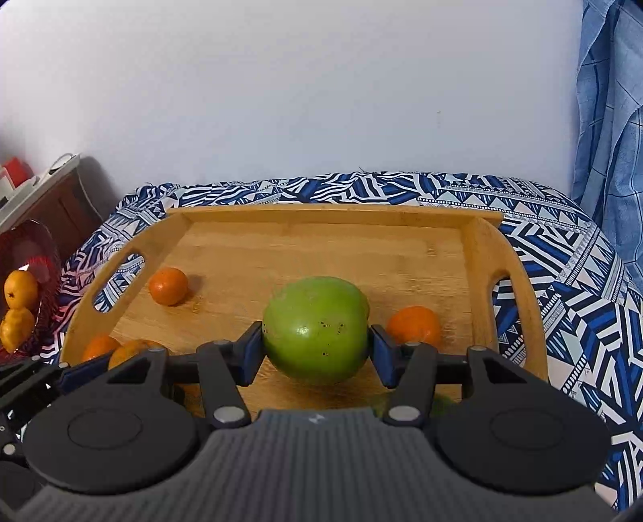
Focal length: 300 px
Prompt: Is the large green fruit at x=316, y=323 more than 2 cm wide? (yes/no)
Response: yes

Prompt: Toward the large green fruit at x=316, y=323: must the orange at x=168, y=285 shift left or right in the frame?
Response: right

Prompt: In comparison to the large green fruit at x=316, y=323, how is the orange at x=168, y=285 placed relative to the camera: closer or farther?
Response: farther

